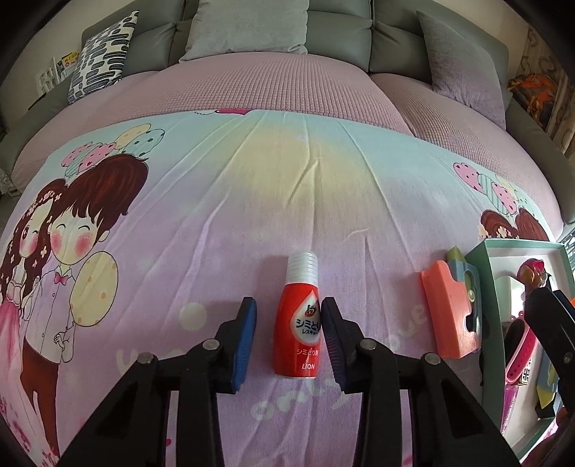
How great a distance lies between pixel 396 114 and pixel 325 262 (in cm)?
37.4

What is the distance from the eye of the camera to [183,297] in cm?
12.8

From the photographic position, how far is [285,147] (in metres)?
0.200

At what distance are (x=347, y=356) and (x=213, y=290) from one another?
0.302 ft

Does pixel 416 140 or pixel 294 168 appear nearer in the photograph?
pixel 294 168

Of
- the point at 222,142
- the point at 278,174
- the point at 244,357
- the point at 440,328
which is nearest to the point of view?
the point at 244,357

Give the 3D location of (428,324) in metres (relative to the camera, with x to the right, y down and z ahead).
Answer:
(0.099, 0.054, 0.124)

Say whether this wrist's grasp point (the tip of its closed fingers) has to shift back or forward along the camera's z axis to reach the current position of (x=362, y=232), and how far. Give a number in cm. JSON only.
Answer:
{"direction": "forward", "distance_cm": 2.6}

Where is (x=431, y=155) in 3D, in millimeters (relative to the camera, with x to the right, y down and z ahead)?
(186, -118, 222)

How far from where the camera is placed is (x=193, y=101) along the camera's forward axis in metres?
0.286

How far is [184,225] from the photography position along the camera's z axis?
15.2 cm

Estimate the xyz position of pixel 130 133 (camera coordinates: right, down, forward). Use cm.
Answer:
(-21.9, -16.1, 22.2)

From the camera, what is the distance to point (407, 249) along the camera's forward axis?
0.151 metres

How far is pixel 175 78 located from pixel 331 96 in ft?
1.209

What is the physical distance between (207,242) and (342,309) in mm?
100

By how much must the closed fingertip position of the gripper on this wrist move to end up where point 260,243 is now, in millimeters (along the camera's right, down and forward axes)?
(-17, -37, 18)

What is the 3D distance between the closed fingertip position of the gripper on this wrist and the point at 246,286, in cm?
2.7

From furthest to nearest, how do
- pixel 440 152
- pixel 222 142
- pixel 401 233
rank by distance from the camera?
pixel 440 152 > pixel 222 142 > pixel 401 233

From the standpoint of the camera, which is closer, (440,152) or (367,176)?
(367,176)

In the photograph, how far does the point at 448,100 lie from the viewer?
0.415 m

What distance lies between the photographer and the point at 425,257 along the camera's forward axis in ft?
0.487

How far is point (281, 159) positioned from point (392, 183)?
0.106 meters

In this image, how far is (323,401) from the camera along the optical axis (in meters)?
0.102

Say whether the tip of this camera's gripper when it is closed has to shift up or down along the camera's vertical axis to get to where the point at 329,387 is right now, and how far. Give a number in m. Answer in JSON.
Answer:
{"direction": "down", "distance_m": 0.045}

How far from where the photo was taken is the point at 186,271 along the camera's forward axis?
136 mm

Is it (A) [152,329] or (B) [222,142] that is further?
(B) [222,142]

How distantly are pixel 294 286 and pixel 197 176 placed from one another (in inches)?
5.20
